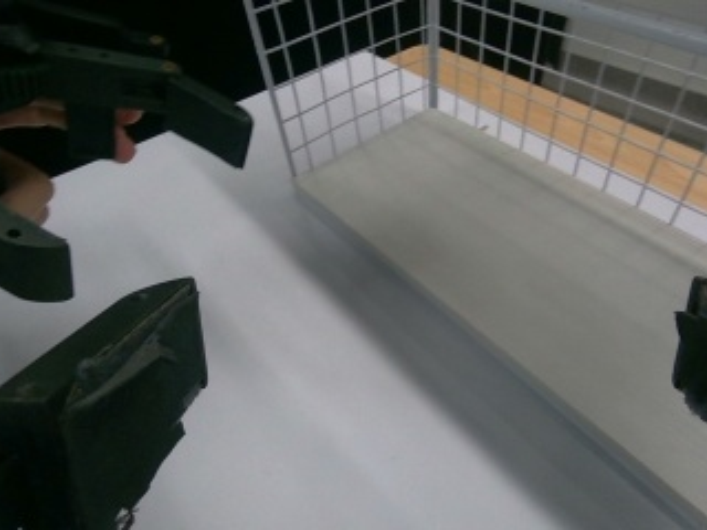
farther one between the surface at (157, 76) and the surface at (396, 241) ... the surface at (396, 241)
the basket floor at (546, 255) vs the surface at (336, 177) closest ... the basket floor at (546, 255)
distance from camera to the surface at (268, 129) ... 469 mm
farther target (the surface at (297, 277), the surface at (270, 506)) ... the surface at (297, 277)
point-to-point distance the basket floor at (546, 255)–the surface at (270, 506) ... 213 mm
